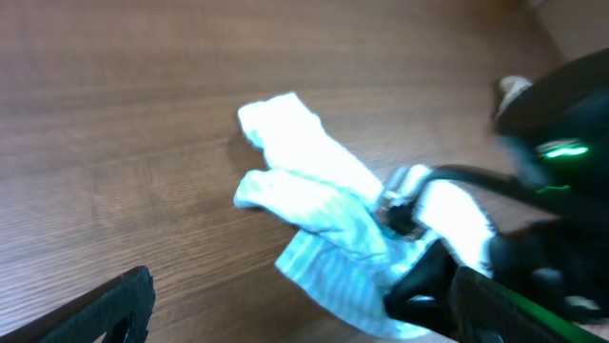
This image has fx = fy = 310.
Distance from the fingertips to the striped cloth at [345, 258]: 0.176 m.
